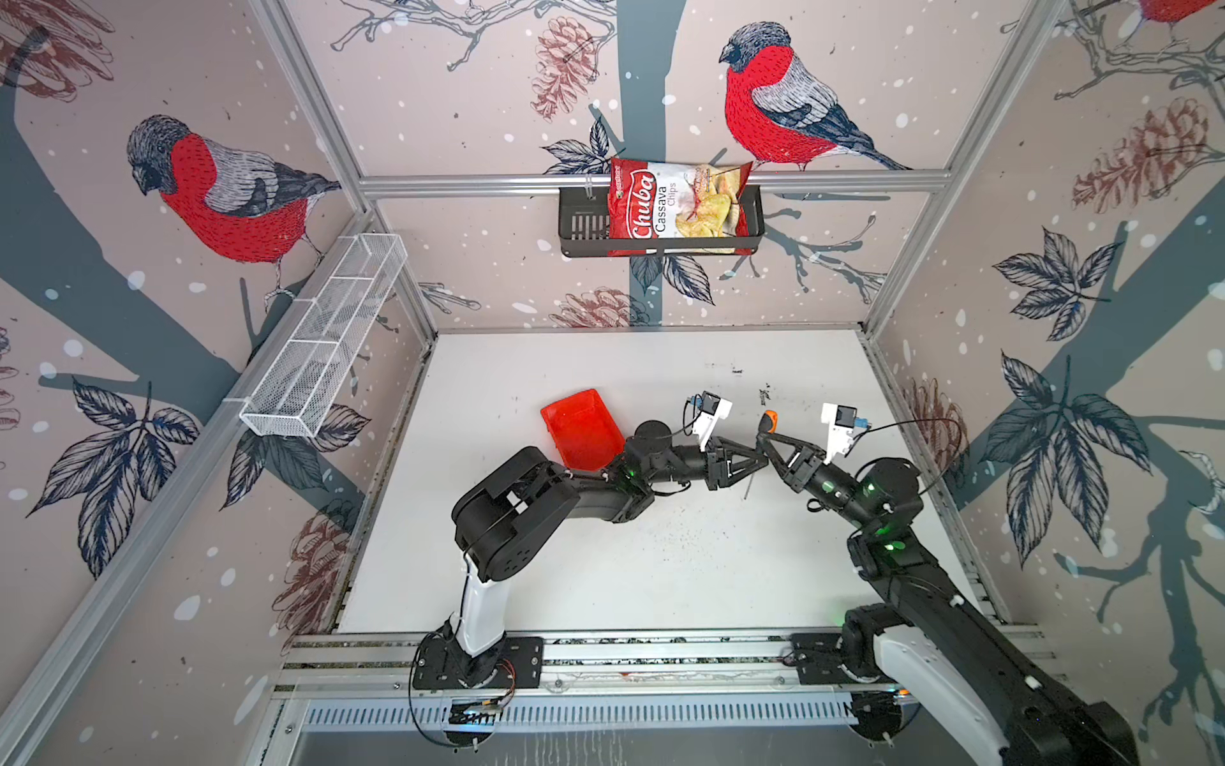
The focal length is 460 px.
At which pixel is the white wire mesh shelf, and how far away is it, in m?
(334, 317), 0.827 m
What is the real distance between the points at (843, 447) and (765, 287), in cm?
60.5
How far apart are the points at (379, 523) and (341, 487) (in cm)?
10.3
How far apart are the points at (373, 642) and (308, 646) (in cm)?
10.8
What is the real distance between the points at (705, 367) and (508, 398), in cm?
48.3
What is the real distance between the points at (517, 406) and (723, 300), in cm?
59.0
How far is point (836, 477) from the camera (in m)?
0.676
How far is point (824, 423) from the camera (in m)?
0.697
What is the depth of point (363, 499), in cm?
98.7
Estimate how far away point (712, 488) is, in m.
0.713
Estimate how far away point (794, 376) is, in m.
1.144
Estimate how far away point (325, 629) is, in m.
0.825
